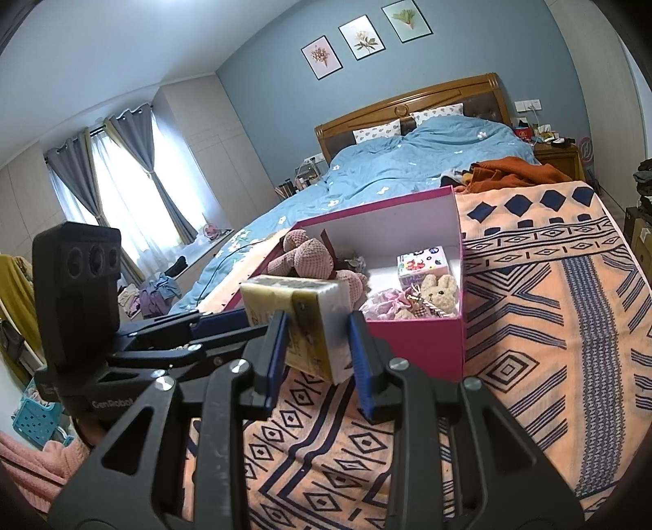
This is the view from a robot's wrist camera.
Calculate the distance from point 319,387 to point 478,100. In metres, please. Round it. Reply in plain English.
That's roughly 2.06 m.
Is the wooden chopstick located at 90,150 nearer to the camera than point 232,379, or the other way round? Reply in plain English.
I can't tell, because I don't see any wooden chopstick.
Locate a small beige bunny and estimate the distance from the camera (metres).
438,290, 0.27 m
